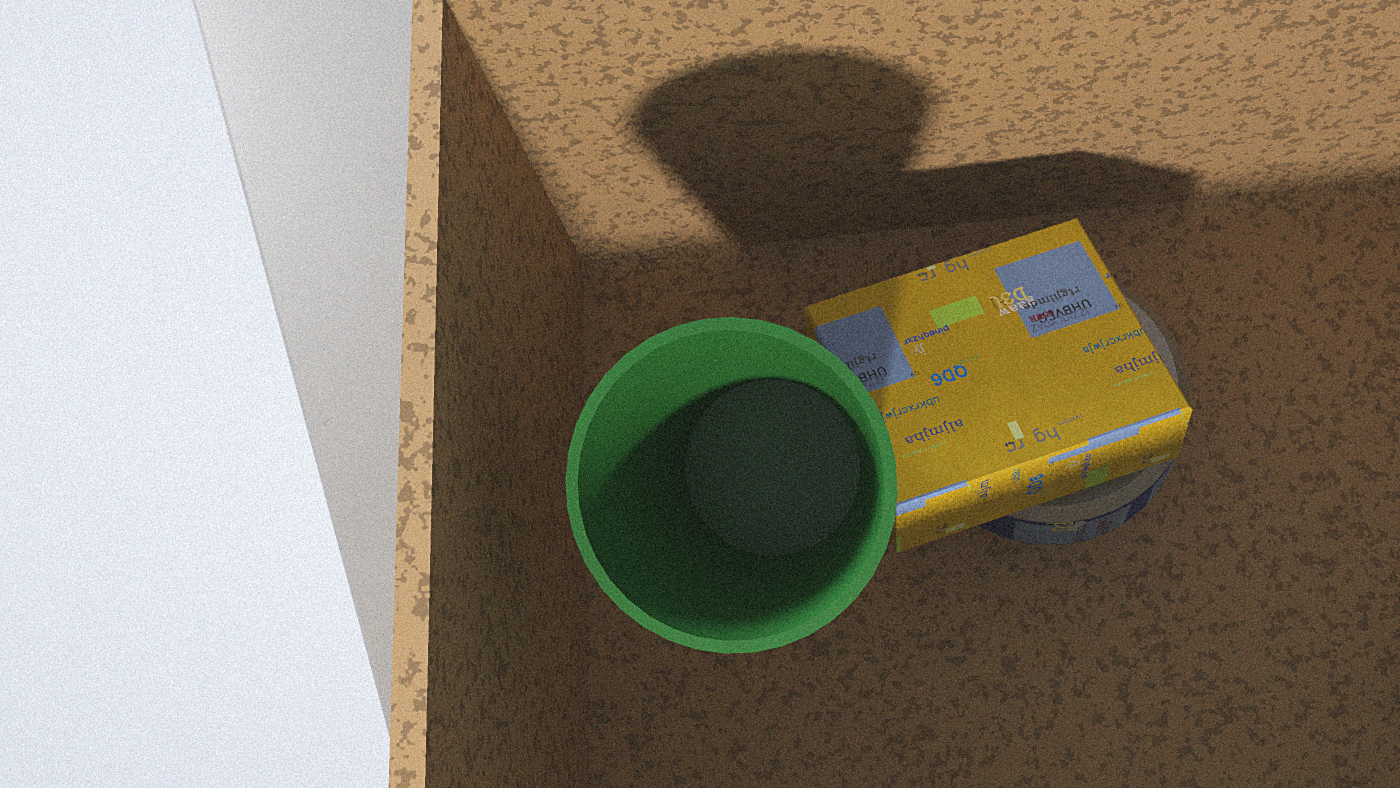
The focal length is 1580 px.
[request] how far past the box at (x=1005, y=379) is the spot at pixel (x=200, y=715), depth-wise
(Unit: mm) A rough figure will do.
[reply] Depth difference is 834 mm.
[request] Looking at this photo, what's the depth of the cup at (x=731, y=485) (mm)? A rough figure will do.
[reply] Close to 447 mm.
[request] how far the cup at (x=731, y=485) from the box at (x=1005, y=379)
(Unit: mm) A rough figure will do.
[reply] Approximately 84 mm.
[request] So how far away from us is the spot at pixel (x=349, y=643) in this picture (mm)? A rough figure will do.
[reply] Maybe 1287 mm.
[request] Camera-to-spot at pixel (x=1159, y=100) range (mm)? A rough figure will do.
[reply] About 479 mm from the camera.
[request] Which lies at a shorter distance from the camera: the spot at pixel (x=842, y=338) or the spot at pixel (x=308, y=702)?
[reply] The nearer one is the spot at pixel (x=842, y=338).
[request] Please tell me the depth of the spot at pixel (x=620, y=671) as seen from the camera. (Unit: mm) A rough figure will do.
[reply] Around 516 mm.
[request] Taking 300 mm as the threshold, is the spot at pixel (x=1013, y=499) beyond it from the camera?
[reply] yes
